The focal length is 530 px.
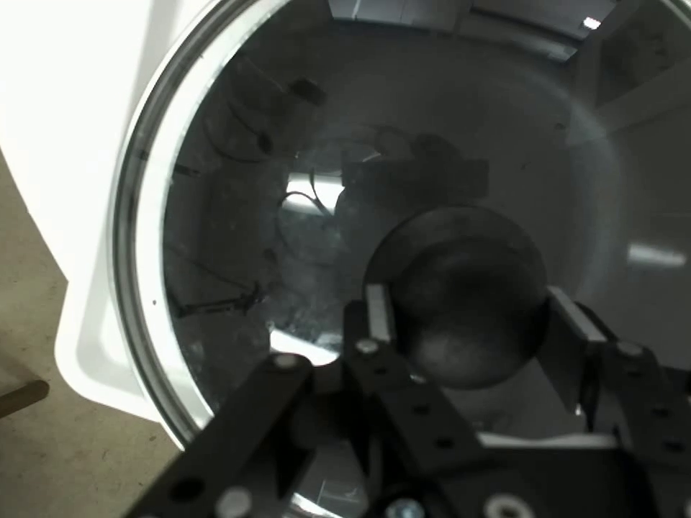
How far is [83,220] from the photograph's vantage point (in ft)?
1.103

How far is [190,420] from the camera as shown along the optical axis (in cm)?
21.2

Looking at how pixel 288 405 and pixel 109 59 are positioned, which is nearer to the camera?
pixel 288 405

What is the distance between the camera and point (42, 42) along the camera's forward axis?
1.029 ft

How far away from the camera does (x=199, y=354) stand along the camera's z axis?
8.49 inches

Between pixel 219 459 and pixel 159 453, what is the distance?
1.258 metres

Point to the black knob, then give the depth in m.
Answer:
(477,345), 0.153 m

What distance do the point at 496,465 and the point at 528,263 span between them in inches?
3.39

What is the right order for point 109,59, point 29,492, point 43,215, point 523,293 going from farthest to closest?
point 29,492 → point 43,215 → point 109,59 → point 523,293

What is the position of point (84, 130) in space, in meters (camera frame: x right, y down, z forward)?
(-0.156, -0.077, 0.323)

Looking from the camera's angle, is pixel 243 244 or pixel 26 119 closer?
pixel 243 244

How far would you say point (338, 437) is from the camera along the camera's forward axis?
0.121 metres

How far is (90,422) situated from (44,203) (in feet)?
3.397

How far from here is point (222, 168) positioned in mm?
214

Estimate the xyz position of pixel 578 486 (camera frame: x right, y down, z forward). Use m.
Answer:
(0.039, 0.038, 0.086)

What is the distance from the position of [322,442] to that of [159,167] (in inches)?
5.26

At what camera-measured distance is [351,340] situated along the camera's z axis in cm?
13.5

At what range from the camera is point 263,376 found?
11.5cm
